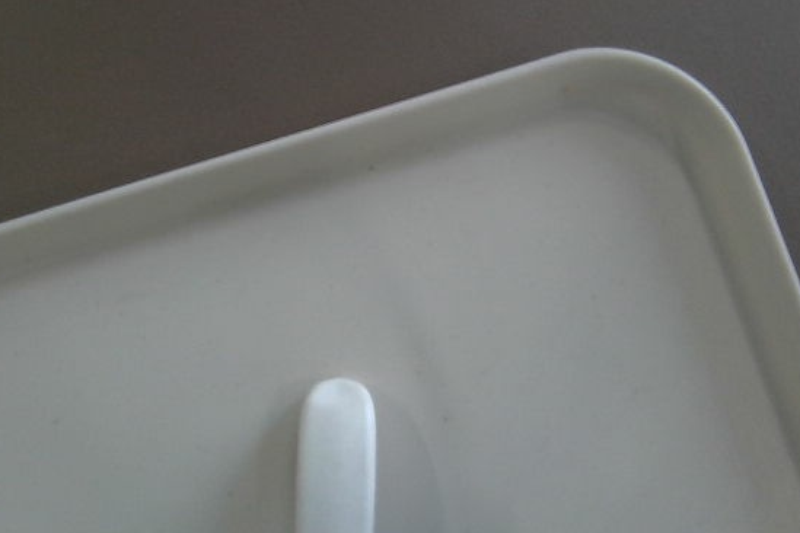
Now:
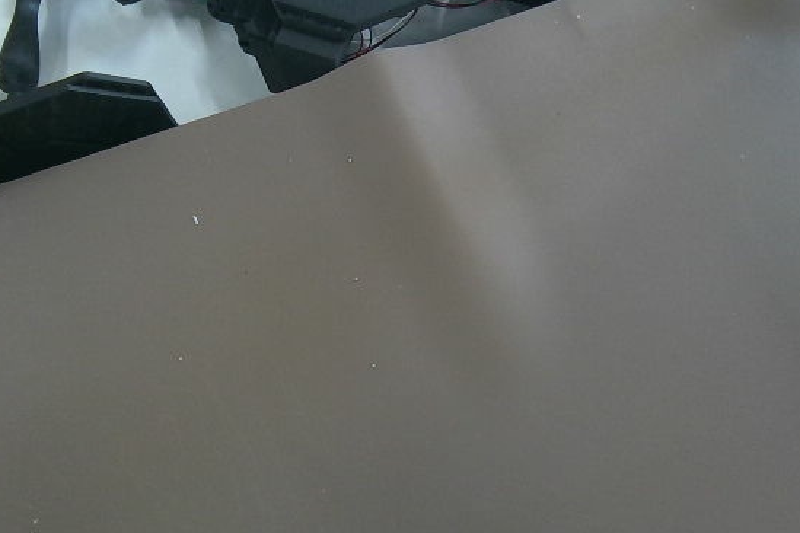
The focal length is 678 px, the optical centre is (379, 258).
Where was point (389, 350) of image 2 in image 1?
out of view
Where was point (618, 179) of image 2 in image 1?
out of view
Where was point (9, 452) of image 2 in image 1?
out of view
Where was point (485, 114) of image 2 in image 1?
out of view
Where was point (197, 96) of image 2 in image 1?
out of view
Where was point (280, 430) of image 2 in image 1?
out of view
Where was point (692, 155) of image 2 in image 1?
out of view
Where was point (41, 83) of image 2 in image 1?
out of view
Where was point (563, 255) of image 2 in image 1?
out of view
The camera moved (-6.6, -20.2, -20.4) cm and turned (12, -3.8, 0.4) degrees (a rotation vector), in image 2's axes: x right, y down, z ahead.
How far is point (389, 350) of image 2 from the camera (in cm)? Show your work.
Match in image 1: out of view, so can't triangulate
Depth by eye ≈ 43.1 cm
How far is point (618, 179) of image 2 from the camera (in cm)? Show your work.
Match in image 1: out of view, so can't triangulate
Depth by eye ≈ 45.8 cm
